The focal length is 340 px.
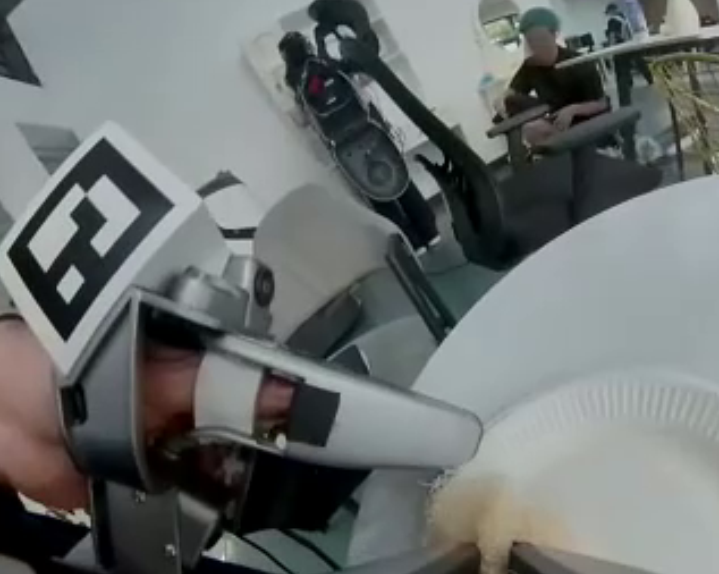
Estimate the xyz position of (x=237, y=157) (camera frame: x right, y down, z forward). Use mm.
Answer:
(-852, -879, 2499)

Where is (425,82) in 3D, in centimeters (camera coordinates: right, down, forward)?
(40.3, -161.4, 265.0)

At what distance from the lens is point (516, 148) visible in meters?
1.18

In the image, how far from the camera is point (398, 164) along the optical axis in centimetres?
196.6

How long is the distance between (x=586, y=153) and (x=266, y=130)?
7.512 feet

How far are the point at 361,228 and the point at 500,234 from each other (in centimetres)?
33.5

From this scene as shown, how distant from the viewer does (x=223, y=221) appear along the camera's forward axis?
1676mm

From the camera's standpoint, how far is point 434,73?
265.3 centimetres

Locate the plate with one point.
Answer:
(681, 491)

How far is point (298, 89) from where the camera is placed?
1853 millimetres

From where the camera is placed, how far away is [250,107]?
2.44 meters

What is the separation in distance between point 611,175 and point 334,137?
4.879 ft

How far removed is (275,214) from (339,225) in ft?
0.59

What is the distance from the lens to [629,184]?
0.70m

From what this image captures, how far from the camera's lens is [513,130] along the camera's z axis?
1145mm
